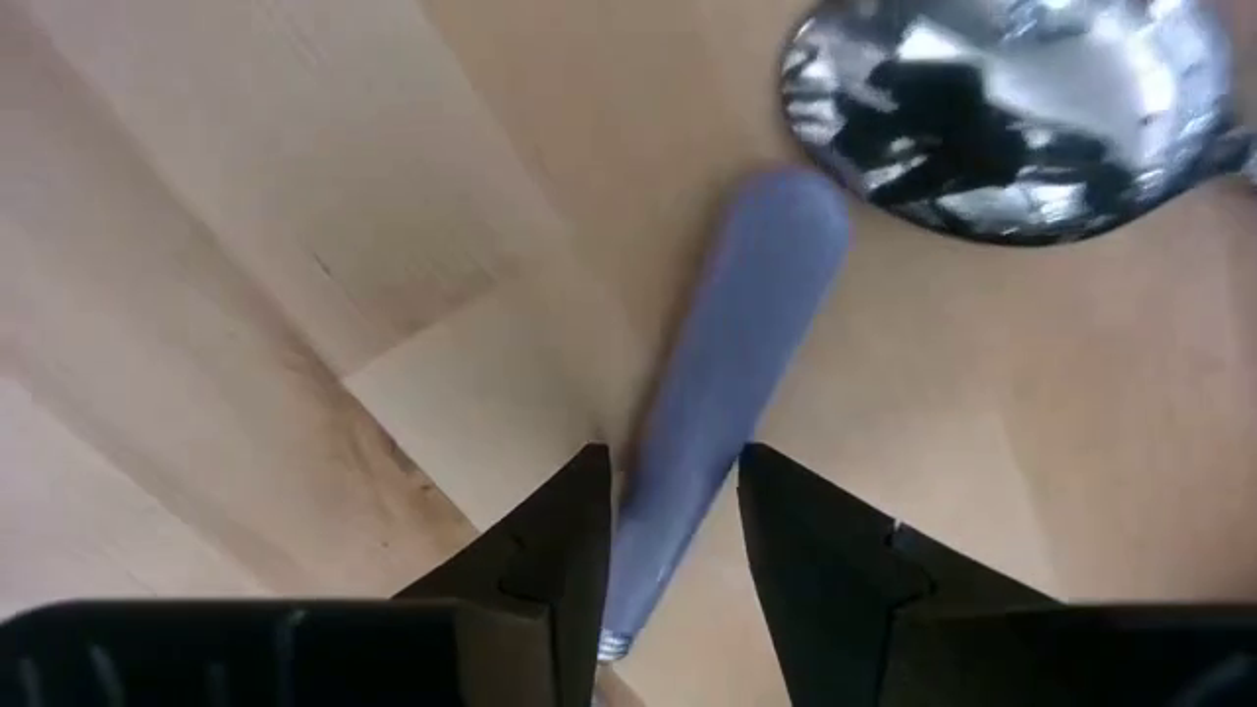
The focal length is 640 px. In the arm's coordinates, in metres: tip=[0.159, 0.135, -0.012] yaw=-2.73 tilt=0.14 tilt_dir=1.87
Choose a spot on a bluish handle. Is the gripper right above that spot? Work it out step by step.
Bluish handle: at (717, 393)
Going straight down, the gripper lands at: (685, 465)
Error right in the picture ≈ 0.004 m
Error up in the picture ≈ 0.017 m
Picture right, in the arm's axes = (cos(yaw), sin(yaw)) = (cos(-2.73), sin(-2.73)) = (-0.916, -0.400)
Picture up, in the arm's axes = (-sin(yaw), cos(yaw)) = (0.400, -0.916)
Move = error right × picture right + error up × picture up = 0.004 × (-0.916, -0.400) + 0.017 × (0.400, -0.916) = (0.003, -0.017) m
Target = tip + move = (0.159, 0.135) + (0.003, -0.017) = (0.162, 0.118) m
Distance to move = √(0.003² + (-0.017)²) = 0.017 m
Lined up (within 0.02 m)? 0.017 < 0.02, so yes
